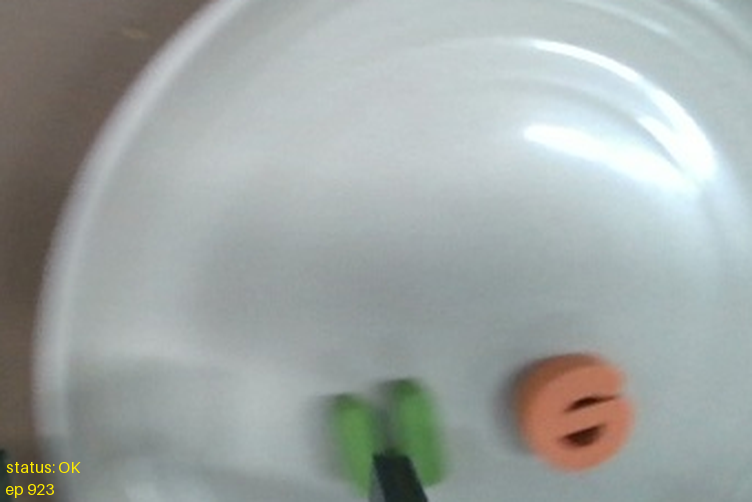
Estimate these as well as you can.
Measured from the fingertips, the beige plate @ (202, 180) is 6 cm away.
